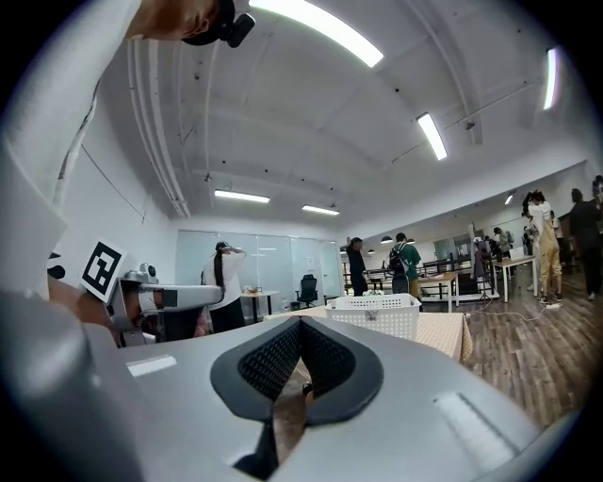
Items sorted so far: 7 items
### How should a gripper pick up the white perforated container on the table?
Grip it gently by its rim and lift it slowly, keeping it level so nothing inside spills.

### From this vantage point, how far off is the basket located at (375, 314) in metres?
~0.41 m

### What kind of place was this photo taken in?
A large indoor workspace

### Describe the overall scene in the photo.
A fisheye view looks past a gripper's dark, textured fingers into a bright room with white walls and long ceiling lights. Several people are standing around, and there are tables, an office chair and a white plastic container. A black and white square marker is visible on the left.

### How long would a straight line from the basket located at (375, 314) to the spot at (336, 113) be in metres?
~2.85 m

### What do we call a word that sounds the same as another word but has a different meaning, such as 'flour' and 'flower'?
Such a word is called a homophone.

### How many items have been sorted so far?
7 items

